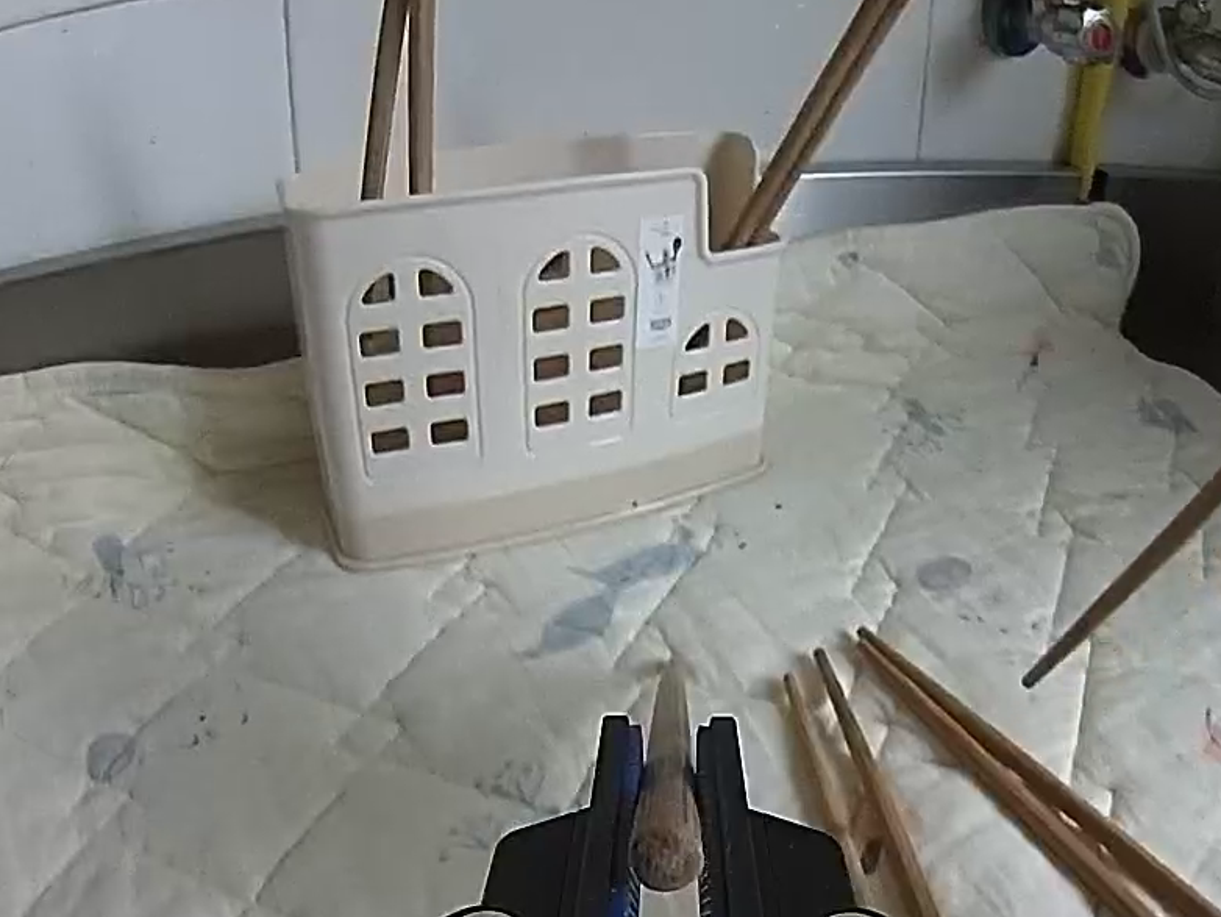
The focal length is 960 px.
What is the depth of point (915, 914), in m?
0.23
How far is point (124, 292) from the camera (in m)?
0.36
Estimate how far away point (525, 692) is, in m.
0.30
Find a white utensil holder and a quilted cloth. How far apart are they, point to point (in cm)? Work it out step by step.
White utensil holder: at (511, 341), depth ≈ 33.5 cm
Quilted cloth: at (78, 730), depth ≈ 27.2 cm
Gap across the image ≈ 19.4 cm
Depth gap = 33.5 - 27.2 = 6.3 cm
Straight-line distance = sqrt(gap across the image^2 + depth gap^2) = sqrt(19.4^2 + 6.3^2) = 20.4 cm
